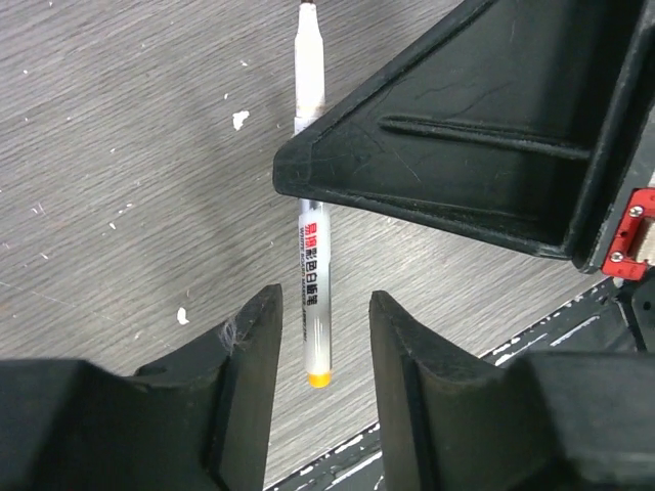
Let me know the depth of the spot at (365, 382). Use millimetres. It's about 237 millimetres away.
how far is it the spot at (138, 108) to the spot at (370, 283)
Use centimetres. Roughly 15.0 centimetres.
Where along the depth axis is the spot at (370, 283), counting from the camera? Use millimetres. Around 229 millimetres.
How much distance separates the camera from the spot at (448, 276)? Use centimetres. I'd say 23.9 centimetres.
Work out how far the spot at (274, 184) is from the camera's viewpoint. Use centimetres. 11.9 centimetres, roughly.
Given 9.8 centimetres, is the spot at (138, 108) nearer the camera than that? No.
